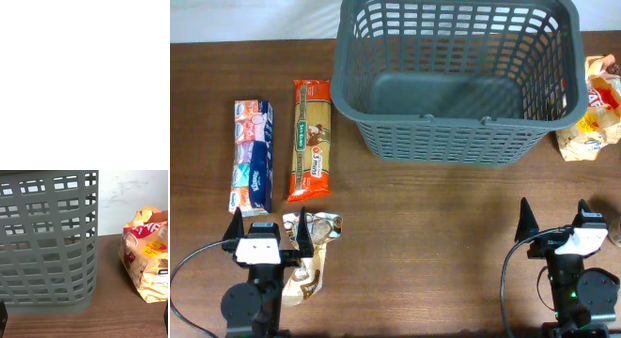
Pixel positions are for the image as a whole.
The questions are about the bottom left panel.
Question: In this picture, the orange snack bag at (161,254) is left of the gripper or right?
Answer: Right, that's it.

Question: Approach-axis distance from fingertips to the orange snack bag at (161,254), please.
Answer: Still 0.175 m.

